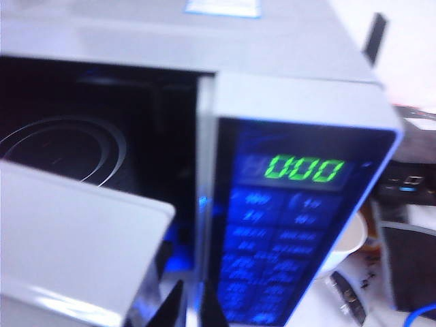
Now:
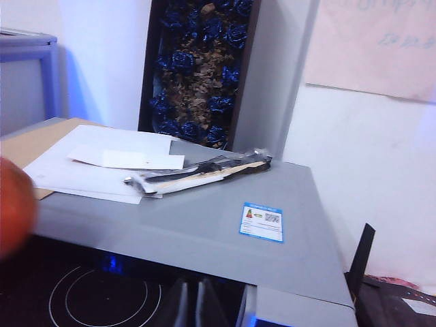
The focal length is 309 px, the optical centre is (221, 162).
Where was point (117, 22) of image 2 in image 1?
out of view
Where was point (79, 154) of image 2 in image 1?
out of view
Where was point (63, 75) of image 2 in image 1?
out of view
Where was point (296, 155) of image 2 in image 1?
out of view
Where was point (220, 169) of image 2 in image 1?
out of view
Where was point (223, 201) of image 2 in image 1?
out of view
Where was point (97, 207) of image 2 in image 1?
out of view
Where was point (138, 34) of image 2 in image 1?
out of view
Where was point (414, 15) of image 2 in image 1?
out of view
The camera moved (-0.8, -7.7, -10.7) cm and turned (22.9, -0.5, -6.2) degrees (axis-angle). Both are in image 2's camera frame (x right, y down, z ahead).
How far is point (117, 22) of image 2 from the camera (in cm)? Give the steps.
Same point in image 1: out of view, so can't triangulate
Depth by eye ≈ 75.6 cm
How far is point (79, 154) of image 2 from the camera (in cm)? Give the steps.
Same point in image 1: out of view, so can't triangulate
Depth by eye ≈ 40.1 cm
